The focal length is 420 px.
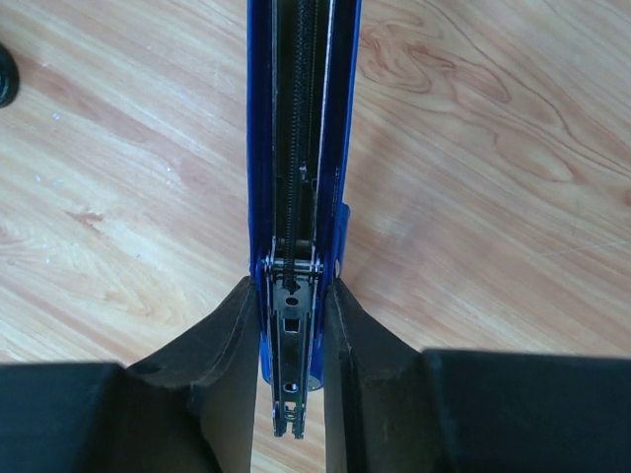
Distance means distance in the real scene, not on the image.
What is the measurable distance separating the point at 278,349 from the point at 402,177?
12.1 centimetres

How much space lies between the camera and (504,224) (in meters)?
0.228

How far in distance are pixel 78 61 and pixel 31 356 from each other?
207 mm

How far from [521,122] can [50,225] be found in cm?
26.8

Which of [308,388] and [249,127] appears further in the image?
[308,388]

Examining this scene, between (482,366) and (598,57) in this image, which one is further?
(598,57)

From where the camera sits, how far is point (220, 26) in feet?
0.665

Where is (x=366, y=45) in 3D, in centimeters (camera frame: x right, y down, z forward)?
(2.4, -9.1, 20.2)

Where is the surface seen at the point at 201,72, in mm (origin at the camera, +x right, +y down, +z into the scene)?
(-58, -84, 211)

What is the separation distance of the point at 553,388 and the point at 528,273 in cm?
22.5

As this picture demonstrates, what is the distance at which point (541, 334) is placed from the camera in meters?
0.249

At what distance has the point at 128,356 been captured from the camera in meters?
0.279

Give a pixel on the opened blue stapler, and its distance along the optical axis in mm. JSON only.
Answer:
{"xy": [301, 118], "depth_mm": 95}

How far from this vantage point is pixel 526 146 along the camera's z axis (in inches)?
8.38

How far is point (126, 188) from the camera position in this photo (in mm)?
236

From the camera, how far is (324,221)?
0.369 ft

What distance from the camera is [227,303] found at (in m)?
0.112

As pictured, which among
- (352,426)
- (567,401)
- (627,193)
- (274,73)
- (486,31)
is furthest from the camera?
(627,193)
